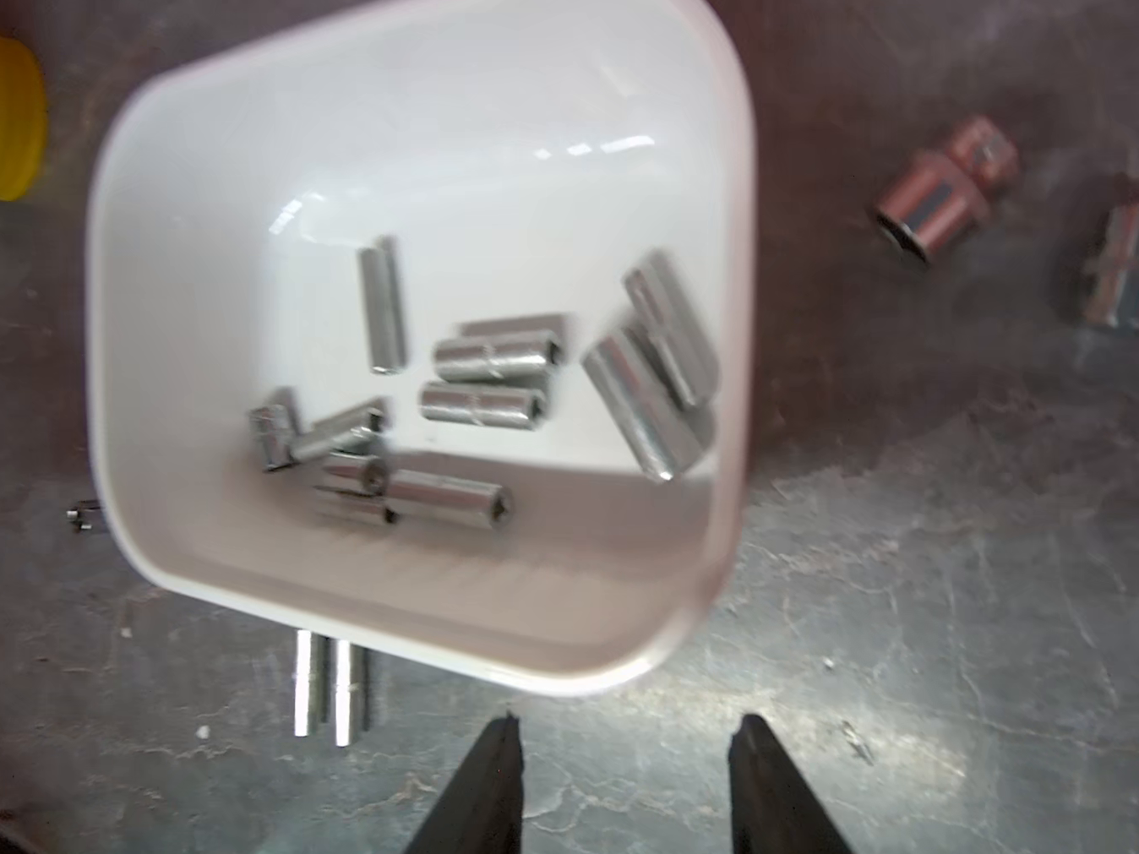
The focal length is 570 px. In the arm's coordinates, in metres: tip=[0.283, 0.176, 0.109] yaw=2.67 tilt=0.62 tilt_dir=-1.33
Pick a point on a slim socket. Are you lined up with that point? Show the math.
Slim socket: at (657, 432)
Going straight down, the gripper lands at: (750, 598)
Offset right in the image ≈ -0.025 m
Offset up in the image ≈ 0.050 m
Image right, in the arm's axes = (cos(yaw), sin(yaw)) = (cos(2.67), sin(2.67)) = (-0.891, 0.454)
Image up, in the arm's axes = (-sin(yaw), cos(yaw)) = (-0.454, -0.891)
Move = offset right × image right + offset up × image up = -0.025 × (-0.891, 0.454) + 0.050 × (-0.454, -0.891) = (0.000, -0.056) m
New position = tip + move = (0.283, 0.176) + (0.000, -0.056) = (0.283, 0.120) m
Distance to move = √(0.000² + (-0.056)²) = 0.056 m
Lined up (within 0.02 m)? 0.056 ≥ 0.02, so no
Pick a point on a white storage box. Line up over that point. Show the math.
White storage box: at (511, 116)
Going straight down, the gripper lands at: (750, 598)
Offset right in the image ≈ -0.073 m
Offset up in the image ≈ 0.147 m
Image right, in the arm's axes = (cos(yaw), sin(yaw)) = (cos(2.67), sin(2.67)) = (-0.891, 0.454)
Image up, in the arm's axes = (-sin(yaw), cos(yaw)) = (-0.454, -0.891)
Move = offset right × image right + offset up × image up = -0.073 × (-0.891, 0.454) + 0.147 × (-0.454, -0.891) = (-0.002, -0.164) m
New position = tip + move = (0.283, 0.176) + (-0.002, -0.164) = (0.281, 0.012) m
Distance to move = √((-0.002)² + (-0.164)²) = 0.164 m
Already lined up (within 0.02 m)? 0.164 ≥ 0.02, so no
